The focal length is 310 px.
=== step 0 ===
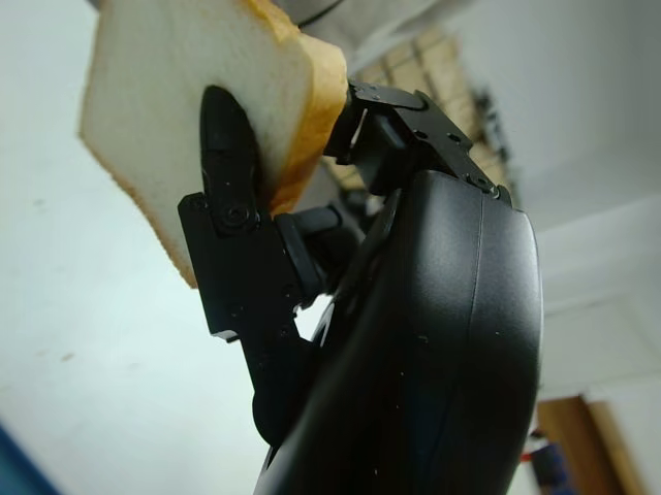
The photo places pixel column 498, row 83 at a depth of 2.34 metres.
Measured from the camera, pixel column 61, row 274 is 0.23 metres away.
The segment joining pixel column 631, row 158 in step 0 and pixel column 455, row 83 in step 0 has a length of 1.65 metres.
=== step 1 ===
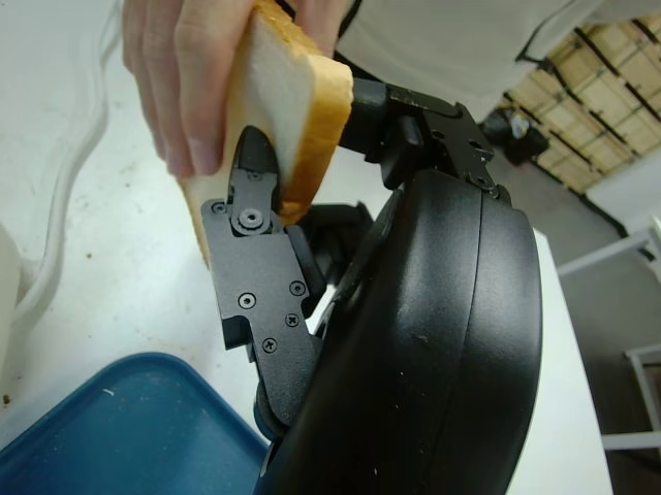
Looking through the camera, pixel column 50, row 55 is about 0.26 metres away.
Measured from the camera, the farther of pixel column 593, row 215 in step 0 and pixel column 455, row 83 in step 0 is pixel column 593, row 215 in step 0.
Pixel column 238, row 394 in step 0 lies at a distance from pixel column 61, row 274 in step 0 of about 0.20 metres.
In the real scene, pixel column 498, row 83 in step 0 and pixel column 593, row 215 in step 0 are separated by 1.50 metres, point to point.
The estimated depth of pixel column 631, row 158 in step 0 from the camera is 2.49 metres.
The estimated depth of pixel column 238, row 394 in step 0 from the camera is 0.33 metres.
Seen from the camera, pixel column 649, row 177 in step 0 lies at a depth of 2.51 metres.
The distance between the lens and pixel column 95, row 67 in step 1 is 0.27 metres.
